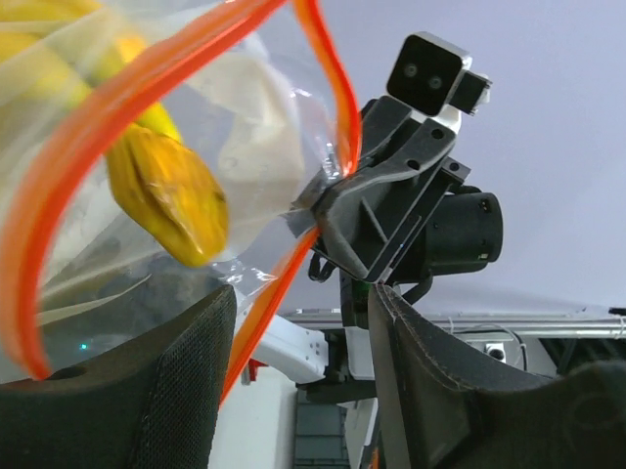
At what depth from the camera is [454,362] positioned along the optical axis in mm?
77

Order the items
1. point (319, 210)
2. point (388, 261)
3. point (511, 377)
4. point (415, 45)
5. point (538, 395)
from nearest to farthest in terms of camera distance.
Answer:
point (538, 395) < point (511, 377) < point (319, 210) < point (388, 261) < point (415, 45)

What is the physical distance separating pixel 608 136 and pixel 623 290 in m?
0.322

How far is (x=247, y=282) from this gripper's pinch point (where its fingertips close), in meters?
0.038

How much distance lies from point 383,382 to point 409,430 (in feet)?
0.096

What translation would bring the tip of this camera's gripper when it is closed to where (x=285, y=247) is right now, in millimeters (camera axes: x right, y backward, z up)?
(-8, -35, 15)

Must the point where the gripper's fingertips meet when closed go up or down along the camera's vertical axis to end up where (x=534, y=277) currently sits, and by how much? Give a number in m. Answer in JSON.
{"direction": "down", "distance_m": 0.060}

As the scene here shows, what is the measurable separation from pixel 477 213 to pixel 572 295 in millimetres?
626

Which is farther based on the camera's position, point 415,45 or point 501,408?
point 415,45

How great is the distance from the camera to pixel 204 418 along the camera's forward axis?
0.107 m

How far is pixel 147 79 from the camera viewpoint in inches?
4.15

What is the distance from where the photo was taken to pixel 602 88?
24.50 inches

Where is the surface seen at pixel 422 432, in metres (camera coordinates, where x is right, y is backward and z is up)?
(0.019, -0.074, -0.035)

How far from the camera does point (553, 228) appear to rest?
73.4 cm

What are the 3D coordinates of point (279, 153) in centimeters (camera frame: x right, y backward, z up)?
(-1.2, -15.8, 3.0)

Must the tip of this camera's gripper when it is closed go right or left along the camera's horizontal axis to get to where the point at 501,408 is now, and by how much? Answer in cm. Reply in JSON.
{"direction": "right", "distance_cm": 2.4}

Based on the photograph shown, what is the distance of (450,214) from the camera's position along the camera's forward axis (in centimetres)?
32.1

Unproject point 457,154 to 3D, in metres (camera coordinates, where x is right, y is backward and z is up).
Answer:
(0.233, -0.680, 0.129)

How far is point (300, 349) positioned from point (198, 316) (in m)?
0.450

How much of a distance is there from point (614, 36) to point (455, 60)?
0.504 metres

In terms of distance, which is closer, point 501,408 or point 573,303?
point 501,408

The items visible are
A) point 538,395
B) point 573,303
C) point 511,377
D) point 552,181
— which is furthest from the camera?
point 573,303

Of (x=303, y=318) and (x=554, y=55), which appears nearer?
(x=554, y=55)

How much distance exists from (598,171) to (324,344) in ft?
1.739

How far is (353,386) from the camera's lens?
567mm

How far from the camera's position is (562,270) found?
774 mm

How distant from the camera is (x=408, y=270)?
35.6cm
